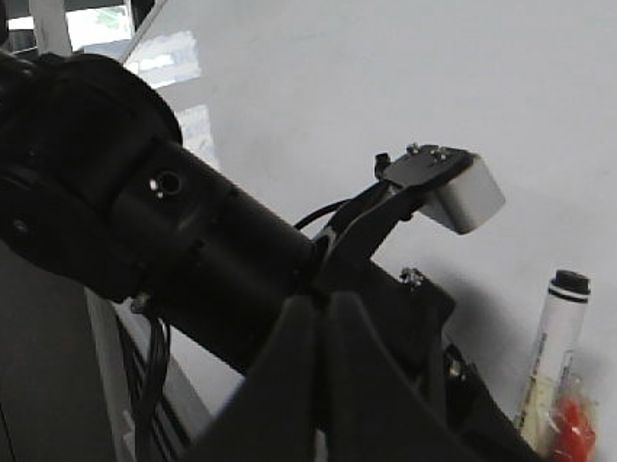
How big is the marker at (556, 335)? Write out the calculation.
Physical size ≈ 7.3 cm
Edges: (529, 445), (573, 271)
Size in pixels = √((573 - 529)² + (445 - 271)²) = 179 px
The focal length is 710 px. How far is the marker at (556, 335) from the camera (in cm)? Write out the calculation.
Distance = focal length × physical size / size in pixels = 710 × 7.3 / 179 = 29.0 cm
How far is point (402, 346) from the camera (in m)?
0.263
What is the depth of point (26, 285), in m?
1.015
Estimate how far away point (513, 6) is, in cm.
46.0
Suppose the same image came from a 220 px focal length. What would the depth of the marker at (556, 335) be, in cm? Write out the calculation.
Distance = focal length × physical size / size in pixels = 220 × 7.3 / 179 = 9.0 cm
